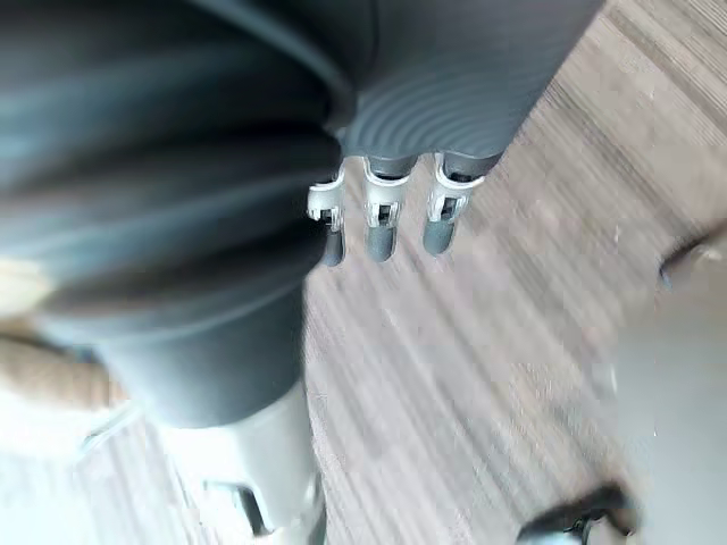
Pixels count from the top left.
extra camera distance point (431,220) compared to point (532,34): 10 cm.
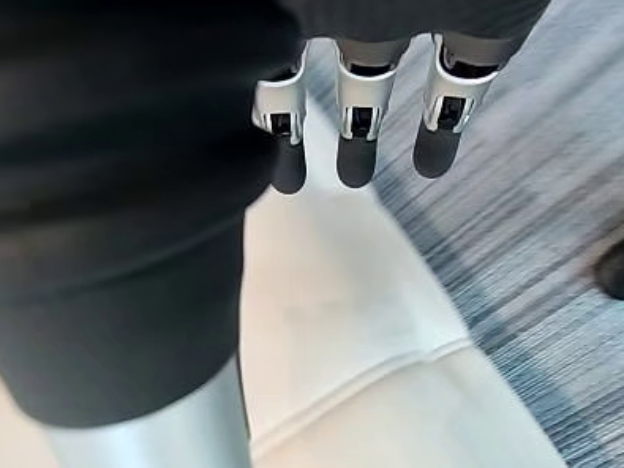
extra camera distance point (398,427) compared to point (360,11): 21 cm.
